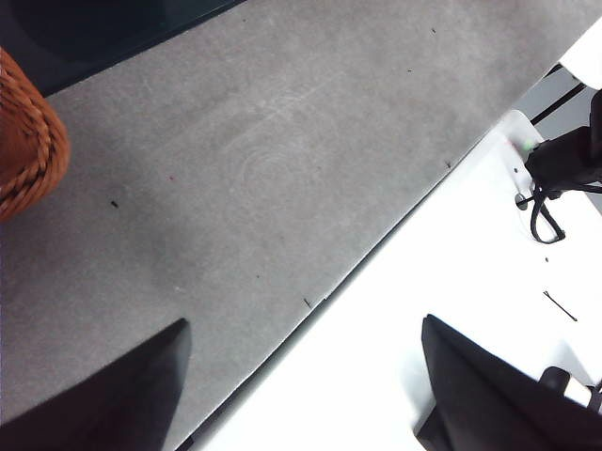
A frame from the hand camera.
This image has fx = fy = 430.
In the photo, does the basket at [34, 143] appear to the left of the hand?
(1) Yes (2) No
1
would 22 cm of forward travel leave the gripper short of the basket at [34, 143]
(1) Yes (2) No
2
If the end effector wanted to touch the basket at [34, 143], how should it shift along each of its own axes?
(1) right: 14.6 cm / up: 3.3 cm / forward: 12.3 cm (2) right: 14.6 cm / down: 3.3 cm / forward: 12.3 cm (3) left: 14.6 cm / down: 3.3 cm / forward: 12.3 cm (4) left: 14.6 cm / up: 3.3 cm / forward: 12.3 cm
4
